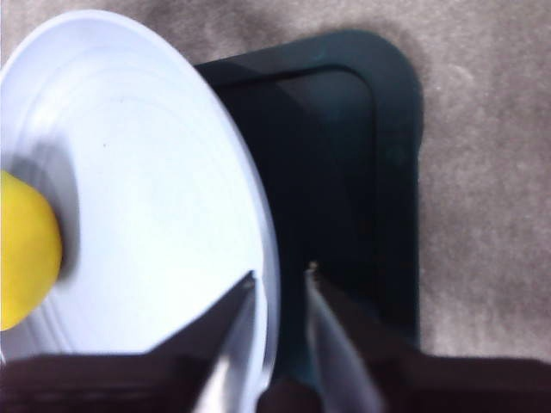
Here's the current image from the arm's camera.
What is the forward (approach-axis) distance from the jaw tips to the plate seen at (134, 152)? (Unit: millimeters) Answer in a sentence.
In the gripper's forward direction, the gap from the tips to the plate seen at (134, 152) measures 66 millimeters.
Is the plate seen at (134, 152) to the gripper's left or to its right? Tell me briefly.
The plate seen at (134, 152) lies to the gripper's left.
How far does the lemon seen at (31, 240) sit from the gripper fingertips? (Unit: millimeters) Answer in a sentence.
From the fingertips, the distance to the lemon seen at (31, 240) comes to 138 millimeters.
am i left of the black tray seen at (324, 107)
Yes
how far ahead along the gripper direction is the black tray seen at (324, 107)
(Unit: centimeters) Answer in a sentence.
Ignoring sideways offset, the black tray seen at (324, 107) is ahead of the fingertips along the gripper's pointing direction by 3.3 centimeters.
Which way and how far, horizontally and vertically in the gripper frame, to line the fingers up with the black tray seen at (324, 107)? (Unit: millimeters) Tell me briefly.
You'd move 14 millimeters to the right and 55 millimeters up.
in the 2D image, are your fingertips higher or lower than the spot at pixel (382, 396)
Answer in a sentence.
In the 2D image, the fingertips appear higher than the spot at pixel (382, 396).
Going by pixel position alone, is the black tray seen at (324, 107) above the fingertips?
Yes.
